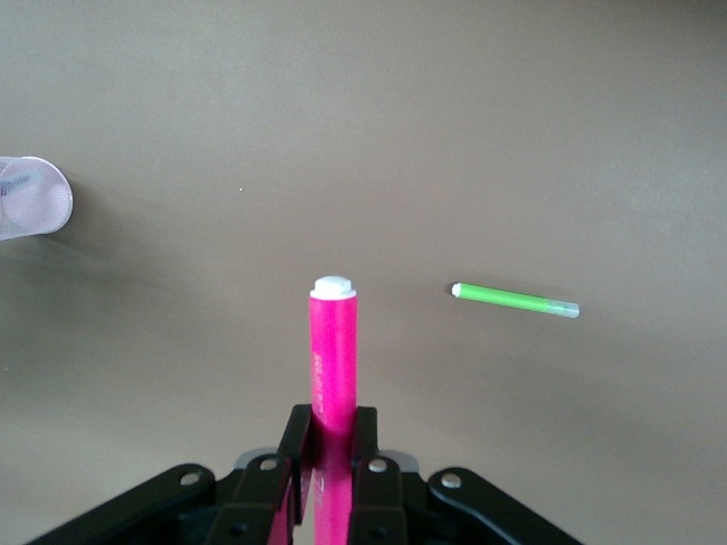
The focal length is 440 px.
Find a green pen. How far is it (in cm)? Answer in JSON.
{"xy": [481, 294], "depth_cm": 46.0}
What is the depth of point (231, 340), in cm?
49.7
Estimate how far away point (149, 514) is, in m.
0.10
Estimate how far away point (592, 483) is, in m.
0.51
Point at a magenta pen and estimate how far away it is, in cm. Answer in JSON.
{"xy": [332, 307], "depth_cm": 14.0}
